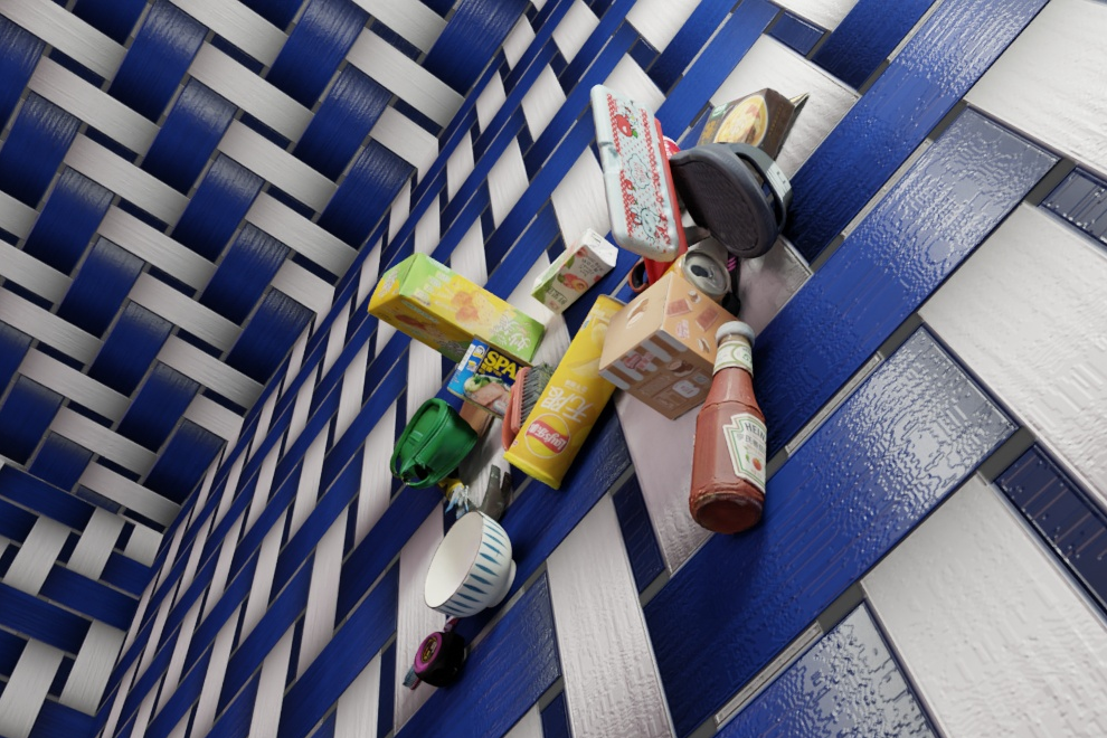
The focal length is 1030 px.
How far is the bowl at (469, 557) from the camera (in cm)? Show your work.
Edges: (469, 512), (469, 616)
True size across the line of sight ≈ 11.4 cm
Apparent size = 616 - 512 = 104 px
Distance = focal length · true size / apparent size = 1030 · 11.4 / 104 = 112.9 cm
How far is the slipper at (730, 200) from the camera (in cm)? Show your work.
Edges: (676, 191), (791, 191)
True size across the line of sight ≈ 11.4 cm
Apparent size = 791 - 676 = 115 px
Distance = focal length · true size / apparent size = 1030 · 11.4 / 115 = 102.1 cm
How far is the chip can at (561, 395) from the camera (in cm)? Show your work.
Edges: (623, 303), (522, 472)
True size across the line of sight ≈ 21.6 cm
Apparent size = √((623 - 522)² + (472 - 303)²) = 197 px
Distance = focal length · true size / apparent size = 1030 · 21.6 / 197 = 112.9 cm
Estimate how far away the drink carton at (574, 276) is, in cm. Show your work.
Edges: (541, 303), (608, 241)
True size across the line of sight ≈ 12.2 cm
Apparent size = √((608 - 541)² + (303 - 241)²) = 91 px
Distance = focal length · true size / apparent size = 1030 · 12.2 / 91 = 138.1 cm
